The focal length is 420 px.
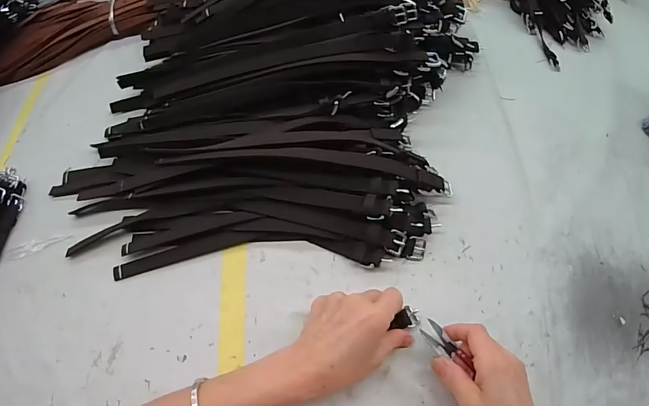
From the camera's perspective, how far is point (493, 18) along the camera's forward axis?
0.61 m

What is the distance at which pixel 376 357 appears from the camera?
1.030ft

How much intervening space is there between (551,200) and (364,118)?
0.802 ft

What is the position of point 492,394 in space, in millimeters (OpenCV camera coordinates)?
(132, 143, 276)

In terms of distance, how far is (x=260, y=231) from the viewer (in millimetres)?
404

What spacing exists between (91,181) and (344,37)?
332 millimetres

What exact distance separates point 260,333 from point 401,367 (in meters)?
0.13

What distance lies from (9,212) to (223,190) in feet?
0.96

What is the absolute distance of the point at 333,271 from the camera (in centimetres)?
39.3

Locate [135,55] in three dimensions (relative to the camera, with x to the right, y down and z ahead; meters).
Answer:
(-0.265, -0.220, 0.523)

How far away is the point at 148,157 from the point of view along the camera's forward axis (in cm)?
41.4

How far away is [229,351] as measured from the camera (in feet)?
1.15

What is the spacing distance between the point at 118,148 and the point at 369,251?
29.2cm

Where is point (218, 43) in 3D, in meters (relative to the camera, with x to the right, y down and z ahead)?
(-0.125, -0.197, 0.465)

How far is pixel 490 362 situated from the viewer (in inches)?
11.32

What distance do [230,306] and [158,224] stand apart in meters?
0.12

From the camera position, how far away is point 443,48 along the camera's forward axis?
0.49m

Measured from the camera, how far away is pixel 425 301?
0.38 m
